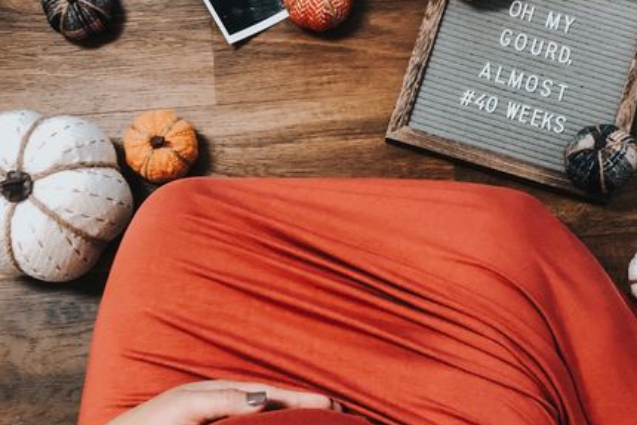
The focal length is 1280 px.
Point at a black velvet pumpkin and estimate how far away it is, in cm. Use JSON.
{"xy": [600, 157], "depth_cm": 127.8}
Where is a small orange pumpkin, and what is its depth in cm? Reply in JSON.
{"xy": [160, 145], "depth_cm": 133.5}
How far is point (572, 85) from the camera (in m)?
1.354
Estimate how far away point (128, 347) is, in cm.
113.9
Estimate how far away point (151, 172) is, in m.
1.338
